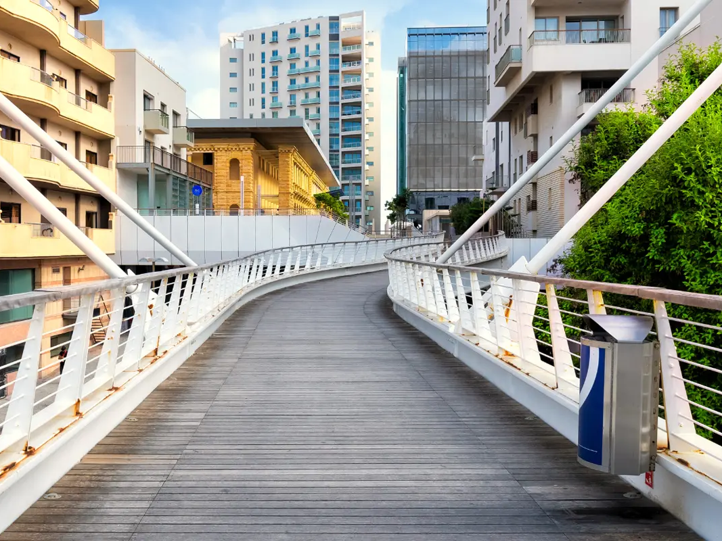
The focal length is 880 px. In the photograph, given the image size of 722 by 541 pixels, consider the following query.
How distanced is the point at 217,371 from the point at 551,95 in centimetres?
3609

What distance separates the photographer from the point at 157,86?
149 ft

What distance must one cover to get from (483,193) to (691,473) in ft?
208

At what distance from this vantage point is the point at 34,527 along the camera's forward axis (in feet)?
13.6

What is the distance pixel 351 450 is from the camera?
230 inches

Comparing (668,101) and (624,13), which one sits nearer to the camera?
(668,101)

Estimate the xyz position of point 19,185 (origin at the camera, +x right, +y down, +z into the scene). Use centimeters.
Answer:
(-365, -91, 920)

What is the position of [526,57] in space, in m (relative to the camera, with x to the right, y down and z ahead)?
(7.59, -9.79, 41.14)

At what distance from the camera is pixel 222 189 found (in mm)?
61851

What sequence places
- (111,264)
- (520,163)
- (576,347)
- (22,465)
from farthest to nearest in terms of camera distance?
(520,163) > (576,347) > (111,264) > (22,465)

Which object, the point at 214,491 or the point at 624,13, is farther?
the point at 624,13

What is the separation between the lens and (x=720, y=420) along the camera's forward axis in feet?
58.7

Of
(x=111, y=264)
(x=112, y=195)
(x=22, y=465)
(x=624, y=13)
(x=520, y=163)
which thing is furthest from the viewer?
(x=520, y=163)

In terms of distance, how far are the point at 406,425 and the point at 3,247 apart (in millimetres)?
22741

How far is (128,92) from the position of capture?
42146 millimetres

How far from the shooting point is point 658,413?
479 centimetres

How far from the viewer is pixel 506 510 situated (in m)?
4.58

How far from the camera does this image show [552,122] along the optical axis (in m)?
42.0

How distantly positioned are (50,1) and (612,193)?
26.1 metres

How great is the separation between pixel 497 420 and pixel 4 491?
3914 millimetres

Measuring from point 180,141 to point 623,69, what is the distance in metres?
23.5

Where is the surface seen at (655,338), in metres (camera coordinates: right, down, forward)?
(1.87, 0.43, 5.77)

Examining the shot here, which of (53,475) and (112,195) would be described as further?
(112,195)
